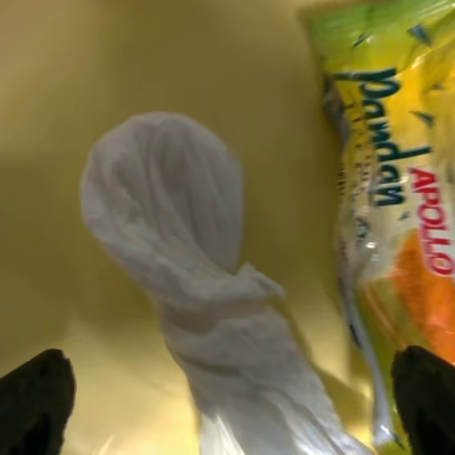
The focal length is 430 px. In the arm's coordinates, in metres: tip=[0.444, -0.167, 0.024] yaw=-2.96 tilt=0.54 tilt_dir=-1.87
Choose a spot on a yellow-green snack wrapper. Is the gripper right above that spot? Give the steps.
Yellow-green snack wrapper: at (425, 267)
Where the gripper would land: (214, 356)
Error right in the image ≈ 0.062 m
Error up in the image ≈ 0.021 m
Image right, in the arm's axes = (cos(yaw), sin(yaw)) = (cos(-2.96), sin(-2.96)) = (-0.984, -0.181)
Image up, in the arm's axes = (-sin(yaw), cos(yaw)) = (0.181, -0.984)
Move = error right × image right + error up × image up = 0.062 × (-0.984, -0.181) + 0.021 × (0.181, -0.984) = (-0.057, -0.032) m
Target = tip + move = (0.444, -0.167) + (-0.057, -0.032) = (0.387, -0.199) m
Length of the move = √((-0.057)² + (-0.032)²) = 0.065 m
Lined up (within 0.02 m)? 0.065 ≥ 0.02, so no
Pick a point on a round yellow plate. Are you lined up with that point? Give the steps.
Round yellow plate: at (8, 69)
Where the gripper would land: (214, 356)
Error right in the image ≈ -0.049 m
Error up in the image ≈ 0.068 m
Image right, in the arm's axes = (cos(yaw), sin(yaw)) = (cos(-2.96), sin(-2.96)) = (-0.984, -0.181)
Image up, in the arm's axes = (-sin(yaw), cos(yaw)) = (0.181, -0.984)
Move = error right × image right + error up × image up = -0.049 × (-0.984, -0.181) + 0.068 × (0.181, -0.984) = (0.061, -0.058) m
Target = tip + move = (0.444, -0.167) + (0.061, -0.058) = (0.505, -0.225) m
Length of the move = √(0.061² + (-0.058)²) = 0.084 m
Lined up (within 0.02 m)? 0.084 ≥ 0.02, so no
